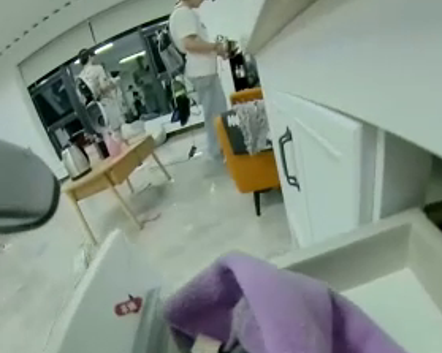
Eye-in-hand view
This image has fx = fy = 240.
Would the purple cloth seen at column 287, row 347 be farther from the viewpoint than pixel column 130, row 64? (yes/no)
no
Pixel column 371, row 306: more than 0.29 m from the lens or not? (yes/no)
no
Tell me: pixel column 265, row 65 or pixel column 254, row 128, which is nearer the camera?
pixel column 265, row 65
